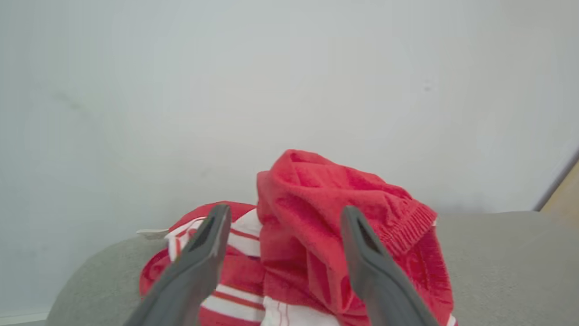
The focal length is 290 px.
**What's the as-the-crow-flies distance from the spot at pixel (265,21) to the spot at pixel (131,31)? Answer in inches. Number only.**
6.0

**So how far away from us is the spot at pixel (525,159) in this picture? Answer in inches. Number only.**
28.8

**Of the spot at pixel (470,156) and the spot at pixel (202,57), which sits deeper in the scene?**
spot at pixel (470,156)

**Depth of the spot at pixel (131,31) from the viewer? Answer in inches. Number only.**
12.6

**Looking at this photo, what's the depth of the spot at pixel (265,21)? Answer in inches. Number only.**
14.3

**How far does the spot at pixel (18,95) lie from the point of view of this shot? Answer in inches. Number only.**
11.9

